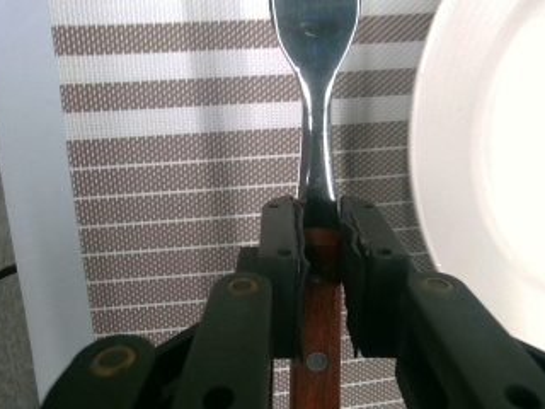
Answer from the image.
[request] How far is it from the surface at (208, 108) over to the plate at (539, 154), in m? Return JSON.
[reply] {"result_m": 0.155}
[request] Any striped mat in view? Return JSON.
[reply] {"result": true}
